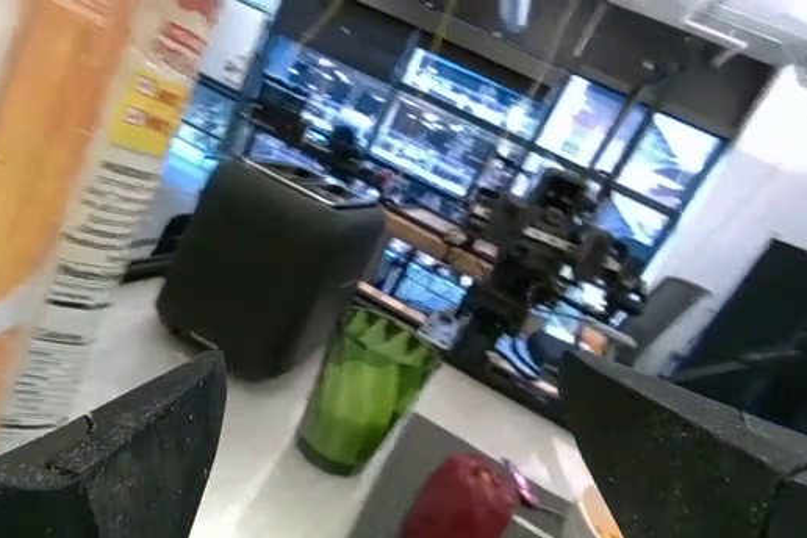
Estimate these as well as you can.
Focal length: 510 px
Nearer to camera: the green cup seen at x=380, y=362, or the red apple seen at x=466, y=499? the red apple
Roughly how long would you say the green cup seen at x=380, y=362 is? Measure in cm. Roughly is fine. 13 cm
